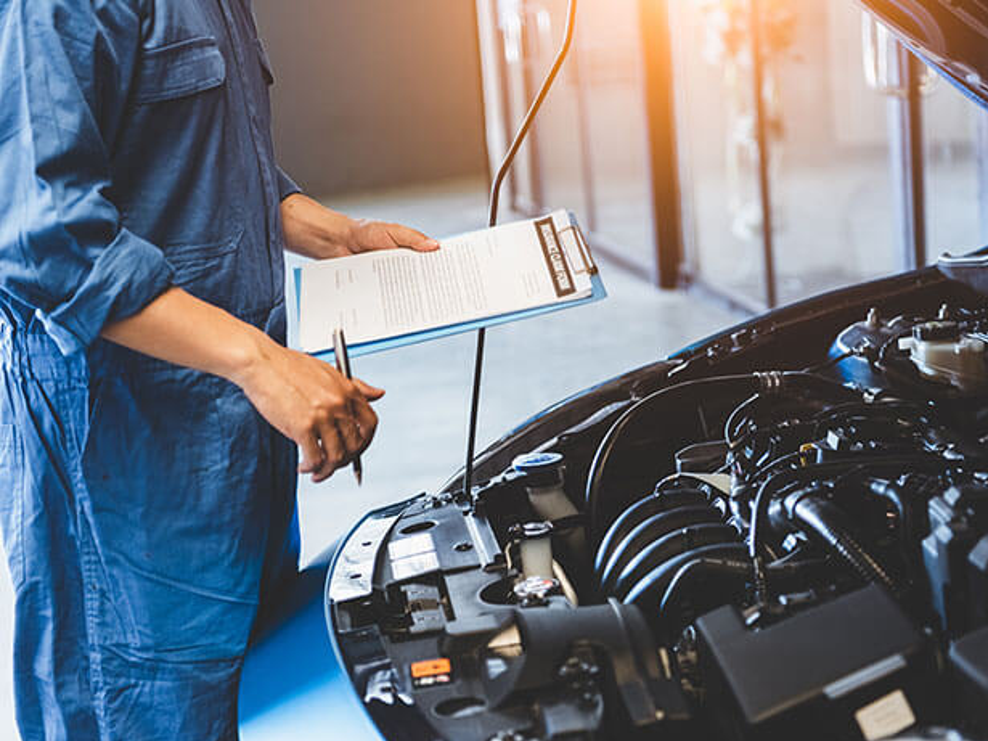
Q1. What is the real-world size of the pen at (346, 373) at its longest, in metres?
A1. 0.13

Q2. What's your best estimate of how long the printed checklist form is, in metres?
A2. 0.28

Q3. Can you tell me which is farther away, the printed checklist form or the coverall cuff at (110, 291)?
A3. printed checklist form

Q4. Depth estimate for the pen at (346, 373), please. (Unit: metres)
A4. 1.65

